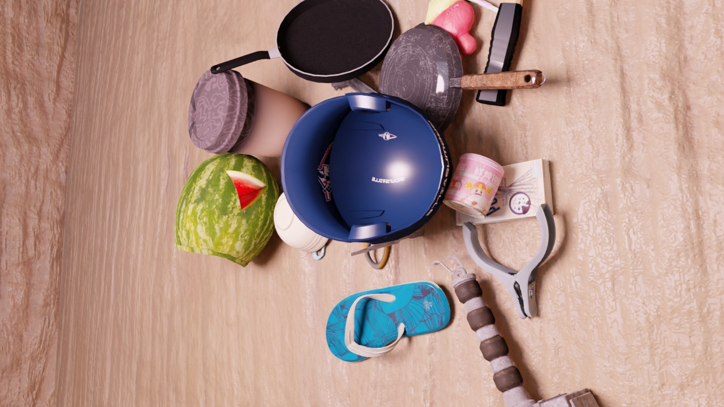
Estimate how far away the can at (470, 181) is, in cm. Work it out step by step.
Edges: (485, 156), (461, 213)
Physical size across the view: about 8.9 cm
Apparent size = sqrt((485 - 461)^2 + (213 - 156)^2) = 62 px
Focal length: about 520 px
Depth = focal length * physical size / apparent size = 520 * 8.9 / 62 = 74.6 cm
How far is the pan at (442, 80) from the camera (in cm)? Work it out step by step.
Edges: (405, 31), (536, 88)
Physical size across the view: about 22.7 cm
Apparent size = sqrt((536 - 405)^2 + (88 - 31)^2) = 143 px
Depth = focal length * physical size / apparent size = 520 * 22.7 / 143 = 82.5 cm
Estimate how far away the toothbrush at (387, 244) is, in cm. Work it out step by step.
Edges: (350, 255), (424, 231)
Physical size across the view: about 12.4 cm
Apparent size = sqrt((424 - 350)^2 + (255 - 231)^2) = 78 px
Depth = focal length * physical size / apparent size = 520 * 12.4 / 78 = 82.7 cm
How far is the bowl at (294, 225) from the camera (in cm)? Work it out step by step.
Edges: (275, 204), (320, 250)
Physical size across the view: about 13.2 cm
Apparent size = sqrt((320 - 275)^2 + (250 - 204)^2) = 64 px
Depth = focal length * physical size / apparent size = 520 * 13.2 / 64 = 107.2 cm
